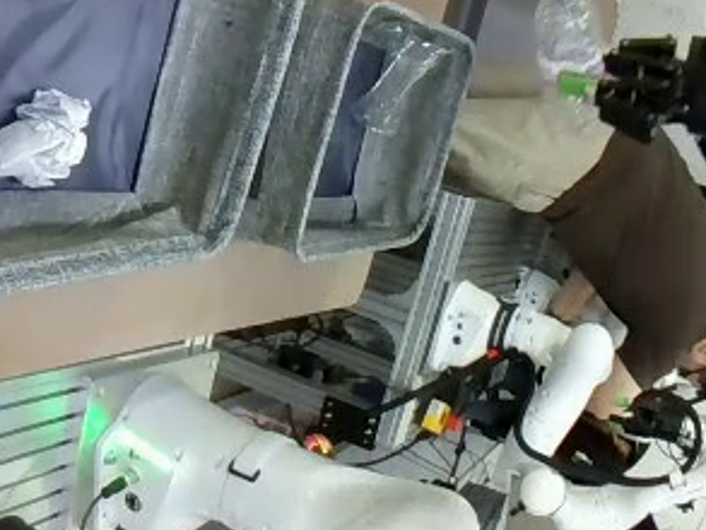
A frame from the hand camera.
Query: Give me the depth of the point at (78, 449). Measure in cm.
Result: 87.8 cm
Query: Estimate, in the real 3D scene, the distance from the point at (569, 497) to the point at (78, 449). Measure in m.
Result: 1.157 m
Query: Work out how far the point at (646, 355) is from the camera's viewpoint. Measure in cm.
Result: 186.7 cm
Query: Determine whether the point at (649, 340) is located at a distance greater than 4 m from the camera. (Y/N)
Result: N
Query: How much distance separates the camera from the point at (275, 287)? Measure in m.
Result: 0.859 m
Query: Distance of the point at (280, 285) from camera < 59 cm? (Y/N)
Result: N
